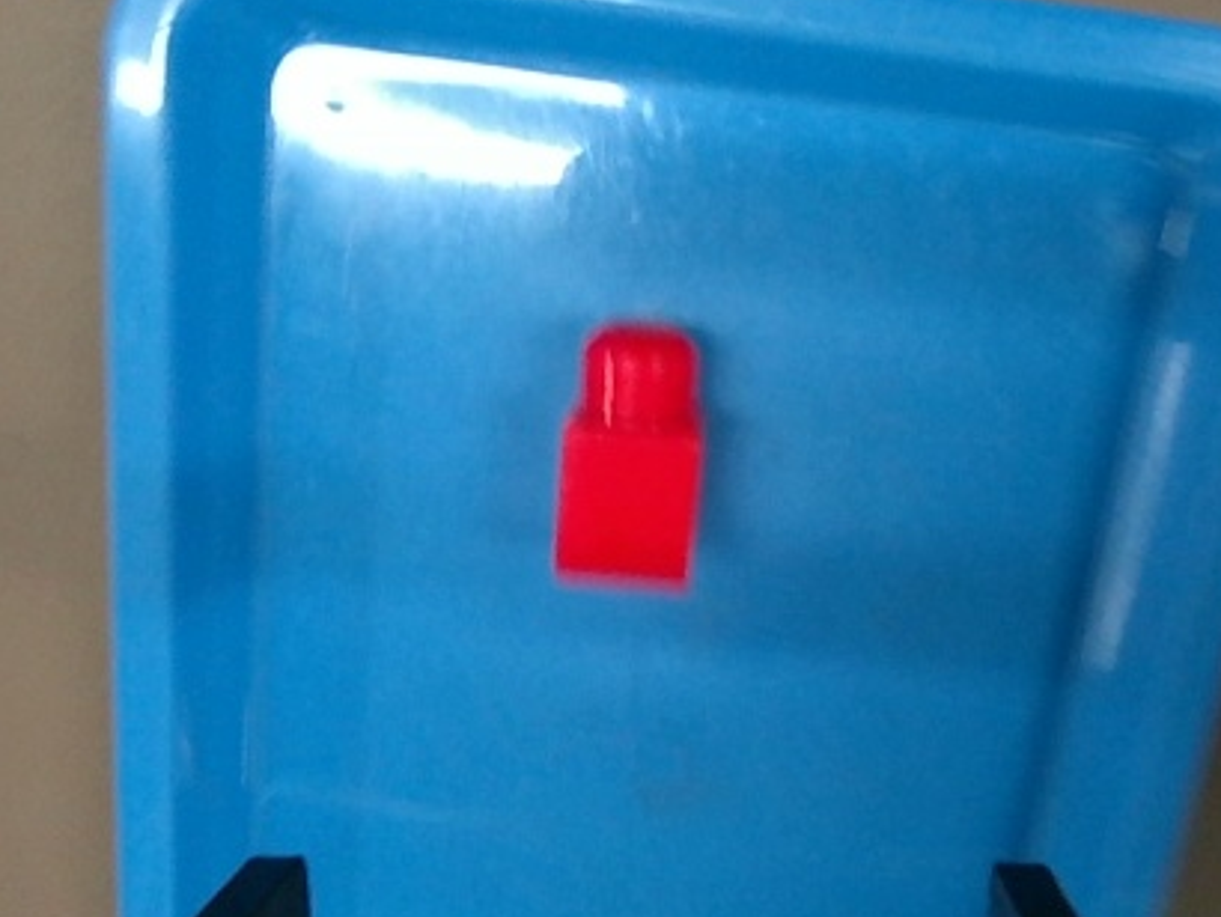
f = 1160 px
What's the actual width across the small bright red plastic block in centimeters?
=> 3.0 centimeters
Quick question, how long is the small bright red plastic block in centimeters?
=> 6.0 centimeters
